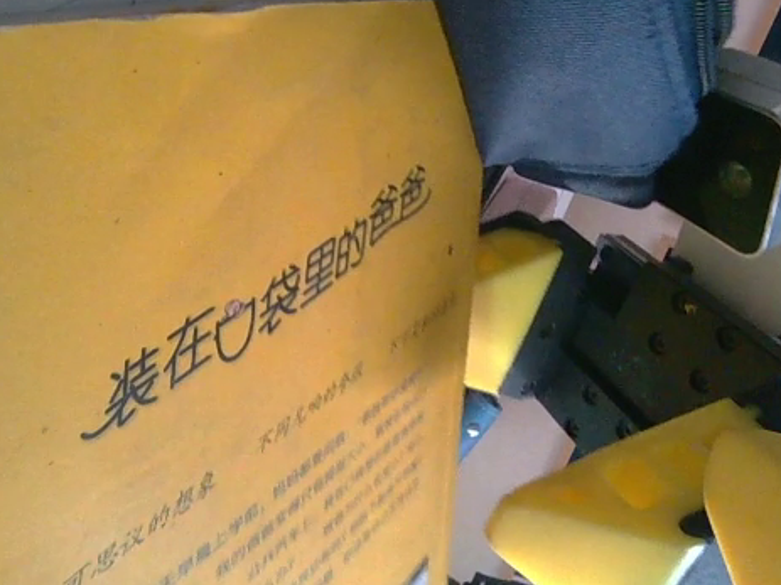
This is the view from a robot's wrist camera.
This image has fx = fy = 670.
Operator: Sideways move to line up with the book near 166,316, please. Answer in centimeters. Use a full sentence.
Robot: Centering the tool tip on the book near 166,316 calls for a sideways translation of 3 centimetres left.
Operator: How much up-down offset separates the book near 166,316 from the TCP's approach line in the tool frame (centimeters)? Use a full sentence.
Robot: The gripper's vertical error to the book near 166,316, expressed in its own frame, is 2 centimetres up.
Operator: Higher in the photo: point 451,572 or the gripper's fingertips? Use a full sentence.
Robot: The gripper's fingertips are higher in the photo.
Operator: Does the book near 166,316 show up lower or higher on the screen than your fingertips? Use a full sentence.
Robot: The book near 166,316 is higher in the image.
